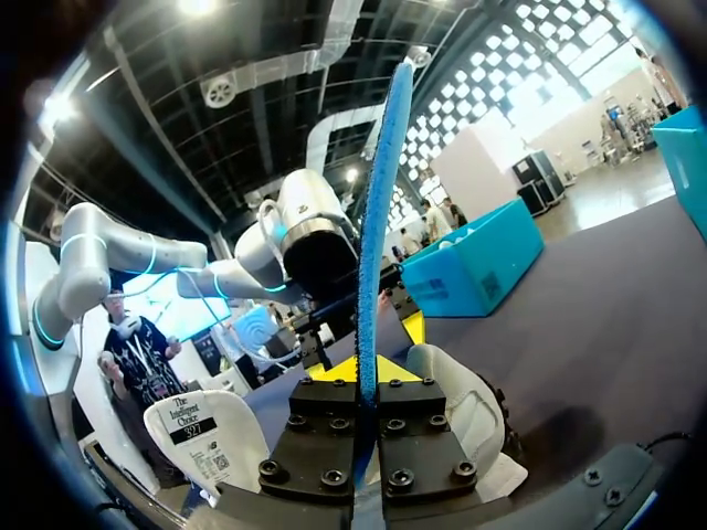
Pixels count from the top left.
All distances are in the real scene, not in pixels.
How far off is the point at (303, 138) from the point at (565, 215)?
about 21.2 feet
What distance is the point at (494, 186) from the camera at?
about 15.7 feet
Distance of the point at (227, 159) from the lens?
about 15.3 feet
Looking at this photo, what's the depth of the point at (565, 215)?
about 9.8 feet
Which is at less depth: the point at (275, 371) or the point at (187, 148)?
the point at (275, 371)
From the viewpoint of this shot, is the point at (303, 138) under 29 feet away? (yes/no)
yes
Work out how far the point at (460, 123) is from the camera's viewpoint.
about 16.7 feet
